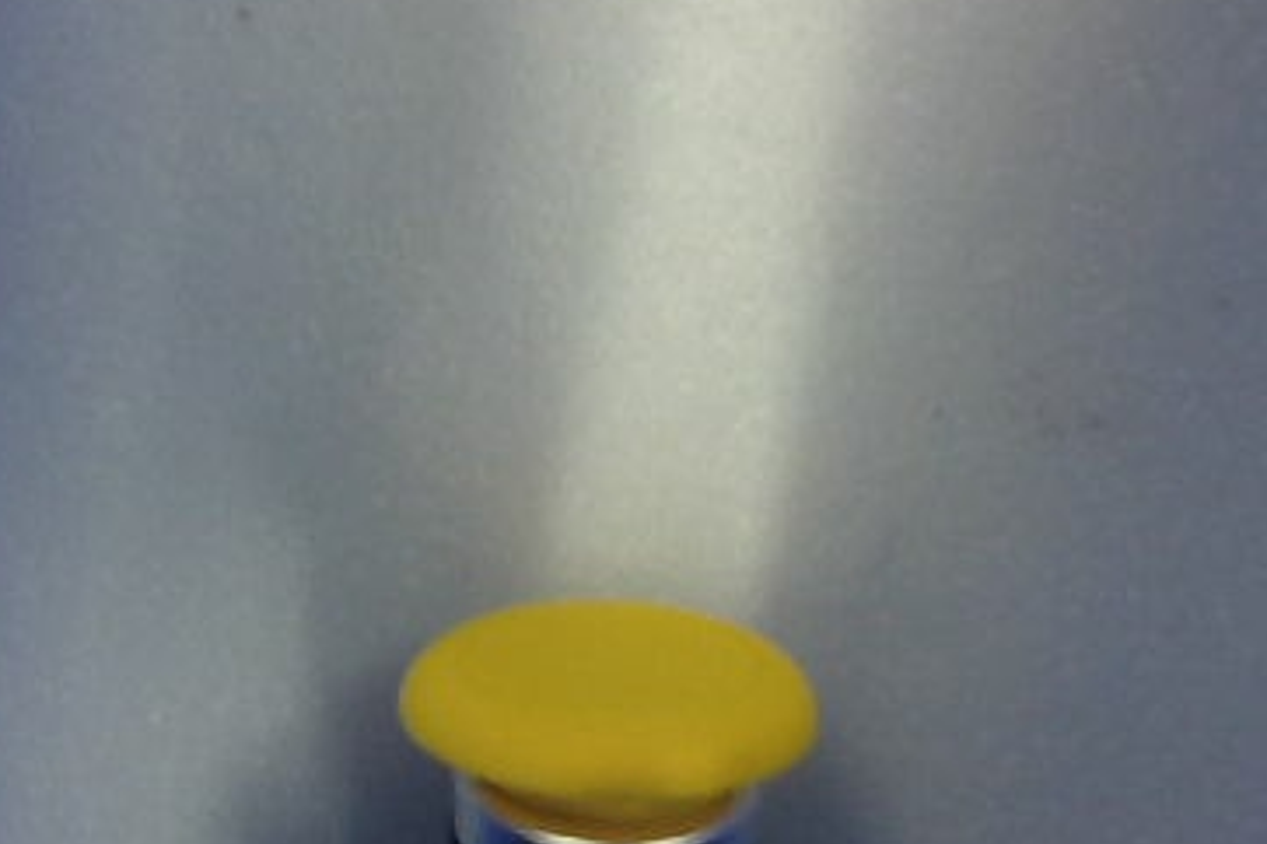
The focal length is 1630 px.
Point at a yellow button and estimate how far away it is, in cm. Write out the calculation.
Location: (621, 716)
Edges: (400, 706), (812, 729)
Apparent size = √((812 − 400)² + (729 − 706)²) = 413 px
True size ≈ 3.9 cm
Distance = focal length × true size ÷ apparent size = 1630 × 3.9 ÷ 413 = 15.4 cm
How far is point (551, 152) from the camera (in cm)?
16.5
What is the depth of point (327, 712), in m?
0.18
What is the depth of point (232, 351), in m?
0.17
